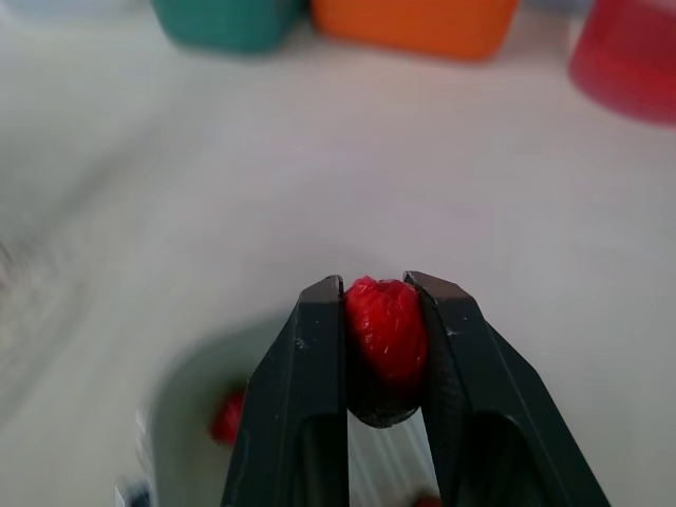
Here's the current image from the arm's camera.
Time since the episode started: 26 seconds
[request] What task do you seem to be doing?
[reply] Picking up small red items
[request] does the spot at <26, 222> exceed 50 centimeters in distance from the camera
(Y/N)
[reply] N.
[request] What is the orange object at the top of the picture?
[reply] An orange container, only partly in view
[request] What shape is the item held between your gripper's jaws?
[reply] It is a roughly oval, rounded lump.
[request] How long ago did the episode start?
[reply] 26 seconds
